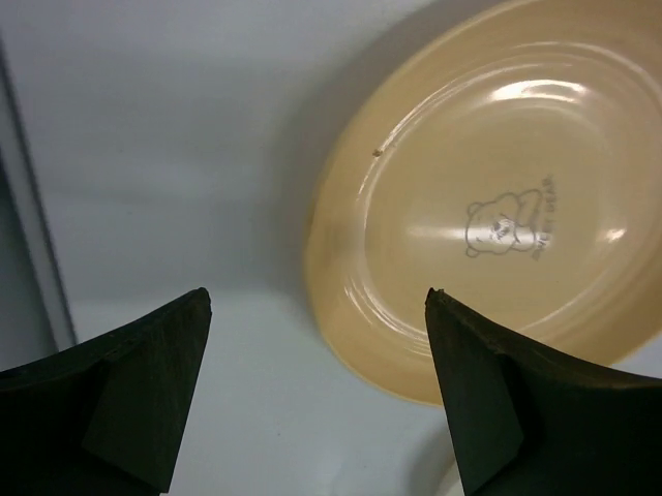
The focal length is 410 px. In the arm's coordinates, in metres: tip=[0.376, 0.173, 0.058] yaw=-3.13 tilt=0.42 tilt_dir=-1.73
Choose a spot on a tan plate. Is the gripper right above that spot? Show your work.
Tan plate: at (494, 176)
Where the gripper would land: (313, 260)
Offset right in the image ≈ 0.082 m
Offset up in the image ≈ 0.031 m
Image right, in the arm's axes = (cos(yaw), sin(yaw)) = (cos(-3.13), sin(-3.13)) = (-1.000, -0.012)
Image up, in the arm's axes = (-sin(yaw), cos(yaw)) = (0.012, -1.000)
Move = offset right * image right + offset up * image up = 0.082 * (-1.000, -0.012) + 0.031 * (0.012, -1.000) = (-0.082, -0.032) m
New position = tip + move = (0.376, 0.173) + (-0.082, -0.032) = (0.294, 0.141) m
Distance to move = sqrt((-0.082)^2 + (-0.032)^2) = 0.088 m
Lined up (within 0.02 m)? 0.088 >= 0.02, so no
